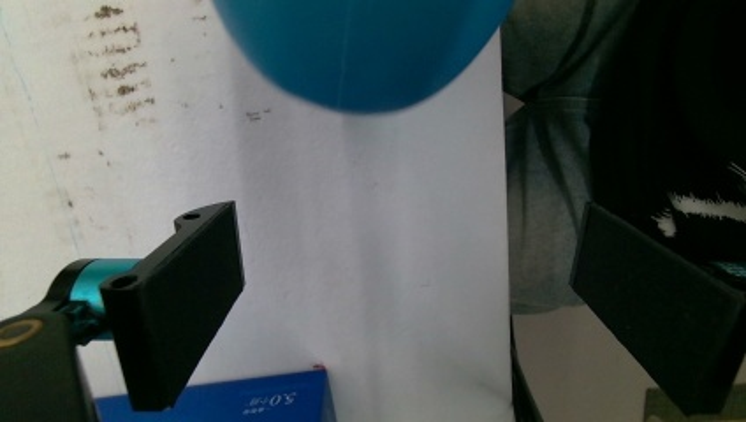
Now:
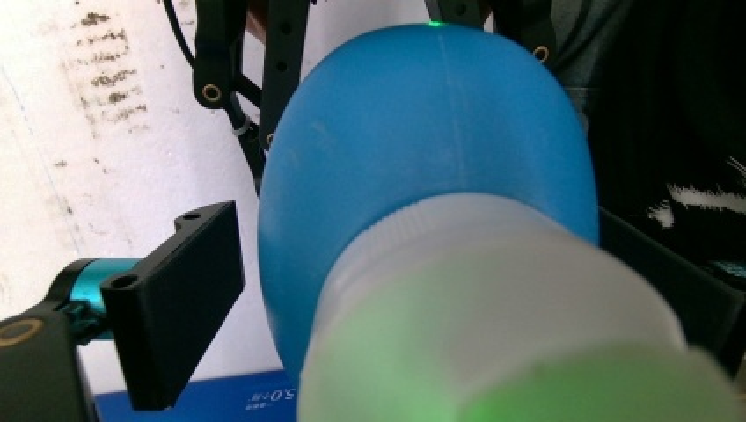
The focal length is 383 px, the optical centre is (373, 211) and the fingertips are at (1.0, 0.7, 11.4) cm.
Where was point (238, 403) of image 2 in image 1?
[236, 407]
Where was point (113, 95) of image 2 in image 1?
[122, 88]
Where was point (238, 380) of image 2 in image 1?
[235, 385]
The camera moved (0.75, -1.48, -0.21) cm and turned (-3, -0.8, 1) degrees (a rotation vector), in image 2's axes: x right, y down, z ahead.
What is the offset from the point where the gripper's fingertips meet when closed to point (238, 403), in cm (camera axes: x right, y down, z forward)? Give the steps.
Same point in image 1: (236, 407)
Lens distortion: small
With the camera's turn undone = (236, 407) rotated by (3, 0.8, -1) degrees = (248, 384)
Shift in y = 384 − 403 = -19 px
Pixels from centre = 384 − 211 = 173 px
Depth = (focal length × move down − pixels from centre × move ahead) ÷ shift = (383 × (-1.48) − 173 × (-0.21)) ÷ (-19) = (-566.84 − (-36.33)) ÷ (-19) = -530.51 ÷ (-19) = 27.9 cm
Right of the camera = (x − centre x) × depth ÷ focal length = (238 − 373) × 27.9 ÷ 383 = -9.8 cm
Down from the camera = (y − centre y) × depth ÷ focal length = (403 − 211) × 27.9 ÷ 383 = 14.0 cm
Offset = (right, down, depth) − fingertips = (-9.8, 14.0, 27.9) − (1.0, 0.7, 11.4) = (-10.8, 13.3, 16.5) cm
If I closed now, would that point be between the fingertips? no
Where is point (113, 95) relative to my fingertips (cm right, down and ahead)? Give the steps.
Same point in image 1: (122, 88)
Lens distortion: small
With the camera's turn undone = (122, 88) rotated by (3, 0.8, -1) degrees = (123, 71)
Shift in y = 71 − 95 = -24 px
Pixels from centre = 71 − 211 = -140 px
Depth = (focal length × move down − pixels from centre × move ahead) ÷ shift = (383 × (-1.48) − (-140) × (-0.21)) ÷ (-24) = (-566.84 − 29.4) ÷ (-24) = -596.24 ÷ (-24) = 24.8 cm
Right of the camera ≈ -17.0 cm
Down from the camera ≈ -7.6 cm
Offset = (right, down, depth) − fingertips = (-17.0, -7.6, 24.8) − (1.0, 0.7, 11.4) = (-18.0, -8.3, 13.4) cm
If I closed now, would that point be between the fingertips? no
